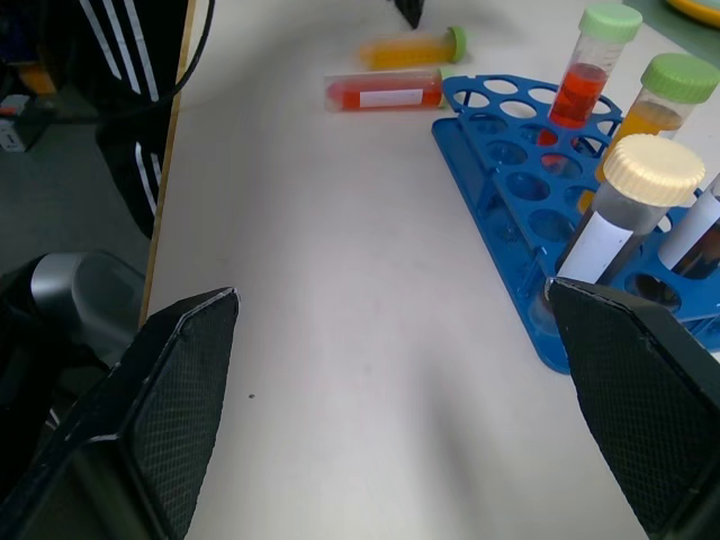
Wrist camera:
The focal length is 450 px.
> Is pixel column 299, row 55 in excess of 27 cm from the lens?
yes
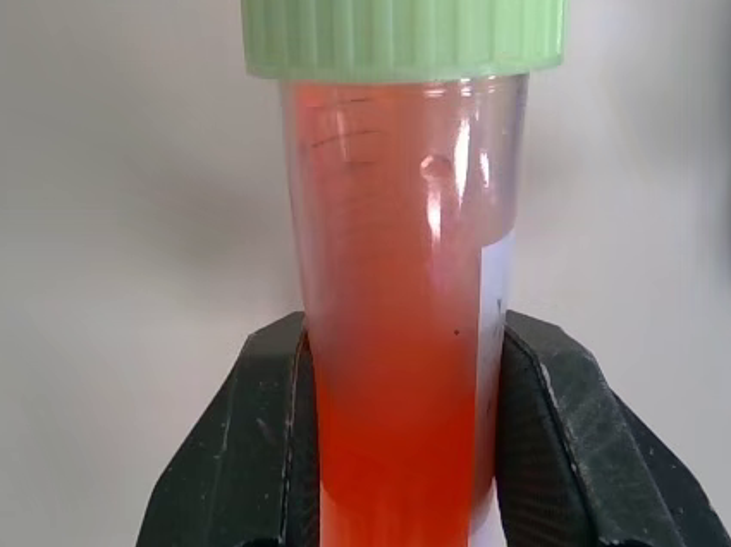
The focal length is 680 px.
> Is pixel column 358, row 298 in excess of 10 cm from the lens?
no
